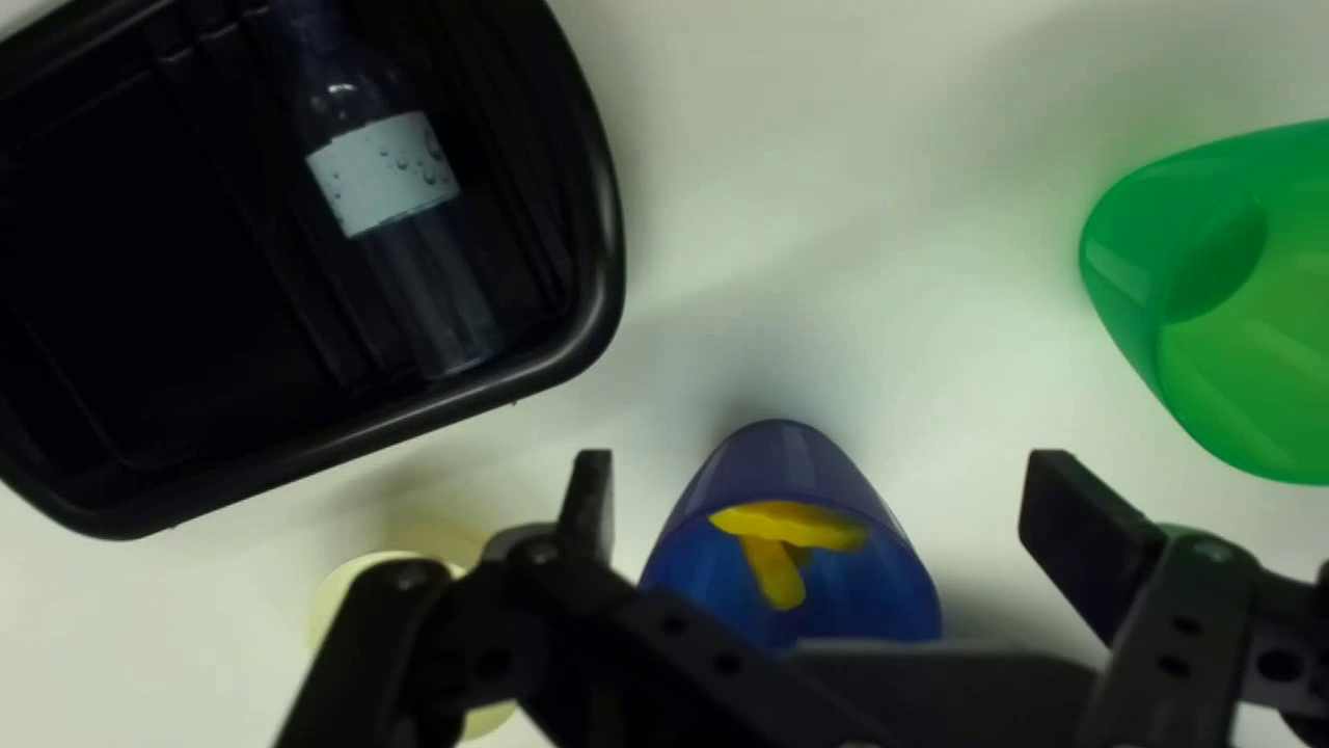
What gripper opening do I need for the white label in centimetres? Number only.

3.6

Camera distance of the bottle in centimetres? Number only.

23.0

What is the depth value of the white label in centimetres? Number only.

21.1

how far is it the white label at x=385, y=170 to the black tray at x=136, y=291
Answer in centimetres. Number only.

13.0

